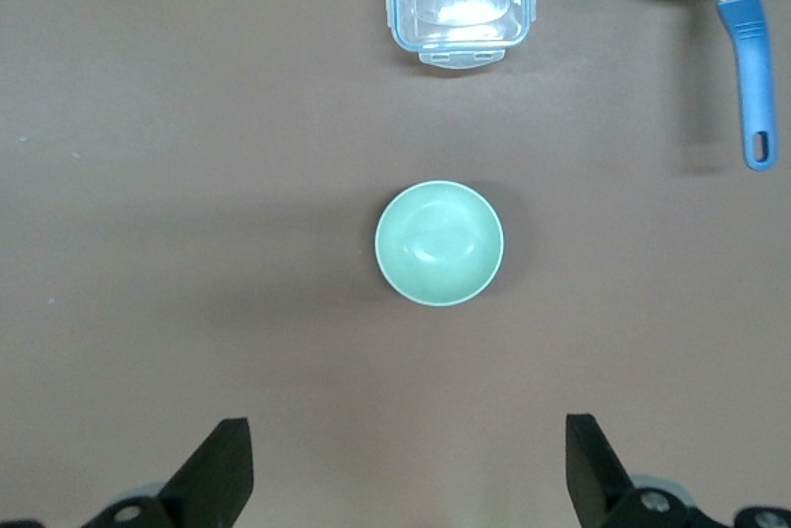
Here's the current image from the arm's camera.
Question: How far is the green bowl at (438, 243) in front of your fingers, counting only the direction they point?
[A] 24.1 centimetres
[B] 43.9 centimetres
[C] 80.0 centimetres
[D] 145.8 centimetres
Answer: B

Question: Which way, and how far, should the hand shift sideways to be centered on the green bowl at (438, 243)? Report lengths in cm.
Answer: 0.9 centimetres to the right

